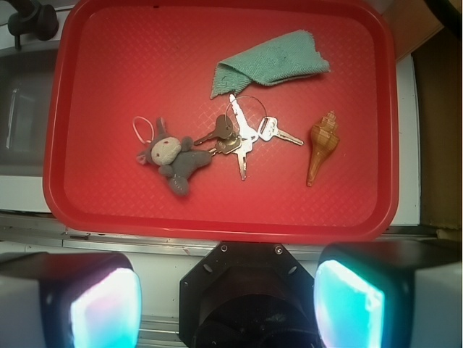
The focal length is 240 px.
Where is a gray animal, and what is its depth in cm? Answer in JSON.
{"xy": [177, 161], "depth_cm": 25.1}
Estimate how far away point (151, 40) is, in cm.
29.6
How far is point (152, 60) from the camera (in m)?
0.294
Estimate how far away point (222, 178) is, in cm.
28.4
